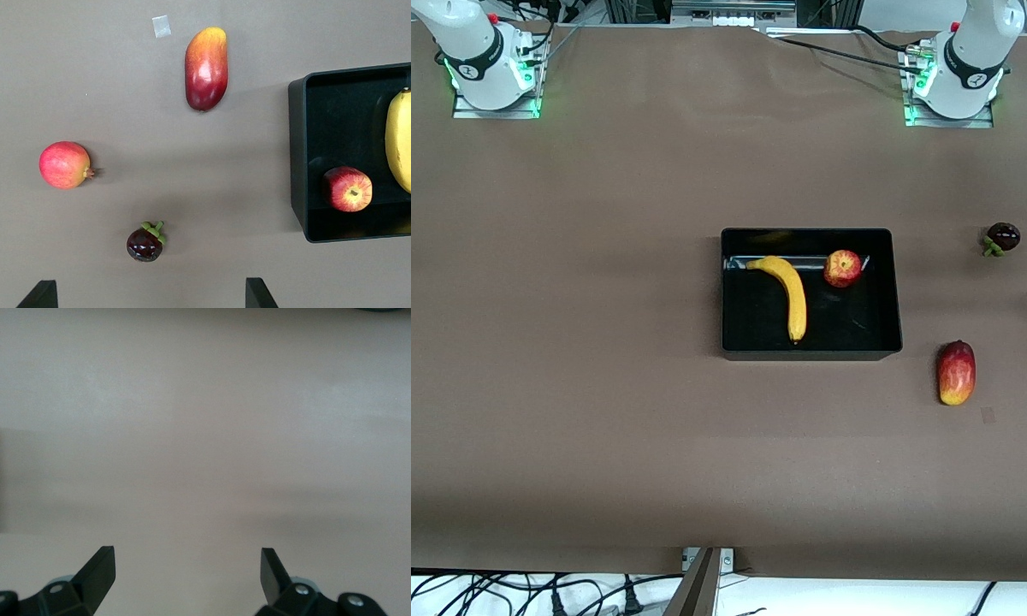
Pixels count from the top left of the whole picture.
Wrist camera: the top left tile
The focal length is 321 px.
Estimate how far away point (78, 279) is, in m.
0.612
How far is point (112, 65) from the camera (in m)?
0.510
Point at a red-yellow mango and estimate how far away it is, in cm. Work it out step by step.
Location: (205, 68)
Edge pixels: (206, 28), (206, 111)
Span in pixels = 111 - 28 = 83 px
Real span: about 11.7 cm
Depth = focal length * real span / span in pixels = 321 * 11.7 / 83 = 45.2 cm
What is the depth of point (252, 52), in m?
0.495
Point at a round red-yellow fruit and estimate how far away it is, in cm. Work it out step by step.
Location: (64, 164)
Edge pixels: (40, 173), (89, 157)
Span in pixels = sqrt((89 - 40)^2 + (173 - 157)^2) = 52 px
Real span: about 7.8 cm
Depth = focal length * real span / span in pixels = 321 * 7.8 / 52 = 48.1 cm
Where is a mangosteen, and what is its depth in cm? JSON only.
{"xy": [146, 243], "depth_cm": 53.1}
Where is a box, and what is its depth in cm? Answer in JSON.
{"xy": [301, 171], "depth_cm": 45.7}
